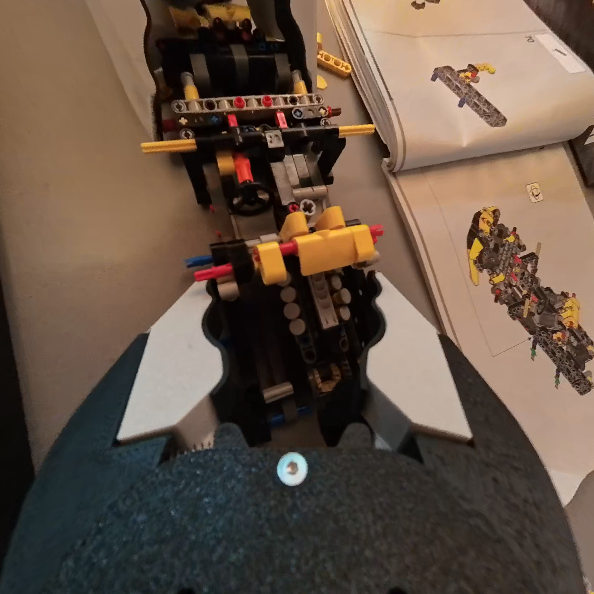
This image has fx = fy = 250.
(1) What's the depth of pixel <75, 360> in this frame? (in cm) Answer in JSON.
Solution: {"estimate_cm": 12.8}
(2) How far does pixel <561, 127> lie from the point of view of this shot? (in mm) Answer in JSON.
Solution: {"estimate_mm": 205}
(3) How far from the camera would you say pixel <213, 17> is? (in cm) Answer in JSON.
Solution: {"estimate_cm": 13.8}
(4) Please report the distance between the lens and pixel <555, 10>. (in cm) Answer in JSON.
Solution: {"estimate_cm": 22.4}
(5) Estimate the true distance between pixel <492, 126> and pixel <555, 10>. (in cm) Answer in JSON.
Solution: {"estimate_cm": 16.0}
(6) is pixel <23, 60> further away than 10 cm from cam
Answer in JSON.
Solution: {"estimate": true}
